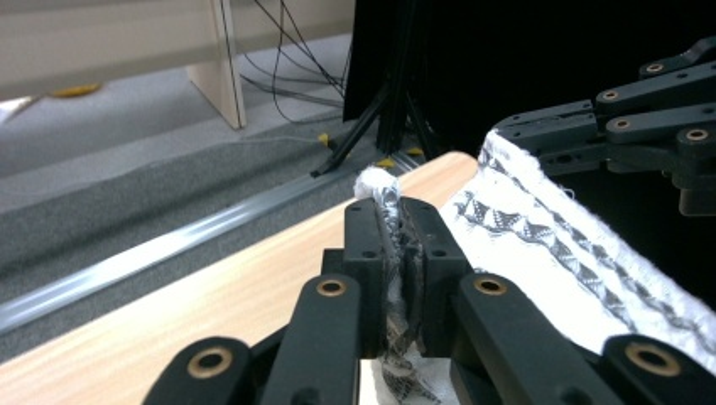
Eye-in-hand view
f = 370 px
I need to know which of point (426, 262) and point (117, 16) is farther from the camera.
Point (117, 16)
I need to know which of point (370, 353) and point (156, 232) is farther from the camera.
Point (156, 232)
I need to know which of point (306, 49) and point (61, 210) is farther from the camera.
Point (306, 49)
Say the depth of point (407, 289). In cm, please.
8.4 cm
Give an estimate of the distance between point (407, 289) and point (306, 49). In cm, please.
165.6 cm
